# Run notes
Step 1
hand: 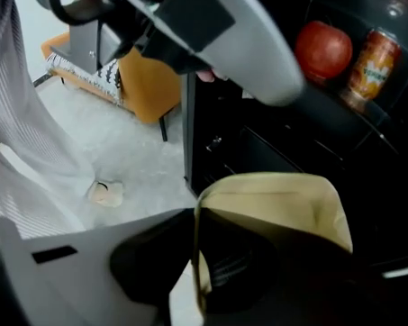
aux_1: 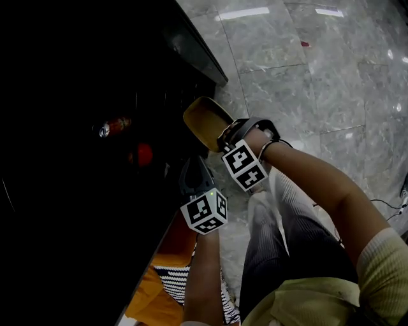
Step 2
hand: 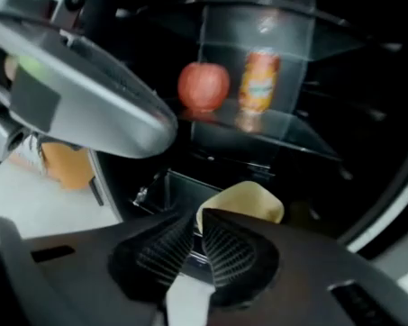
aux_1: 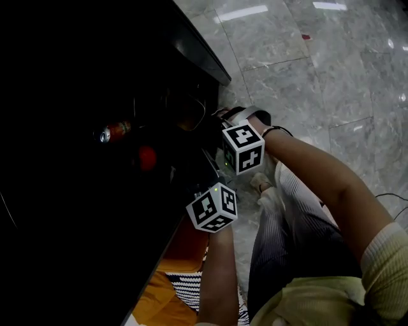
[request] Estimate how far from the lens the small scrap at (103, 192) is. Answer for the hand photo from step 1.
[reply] The depth is 16.4 inches.
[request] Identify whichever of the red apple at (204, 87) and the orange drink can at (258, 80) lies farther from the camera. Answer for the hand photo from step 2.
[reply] The more distant is the orange drink can.
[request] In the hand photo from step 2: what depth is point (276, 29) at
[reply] 7.6 inches.
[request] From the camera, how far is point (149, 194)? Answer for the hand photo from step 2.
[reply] Its depth is about 12.1 inches.
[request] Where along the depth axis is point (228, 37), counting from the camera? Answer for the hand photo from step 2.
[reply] About 9.1 inches from the camera.
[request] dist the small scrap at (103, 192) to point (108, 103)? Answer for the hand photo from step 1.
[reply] Best guess: 26.1 inches.
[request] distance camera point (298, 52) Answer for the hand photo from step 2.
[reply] Around 8.1 inches.
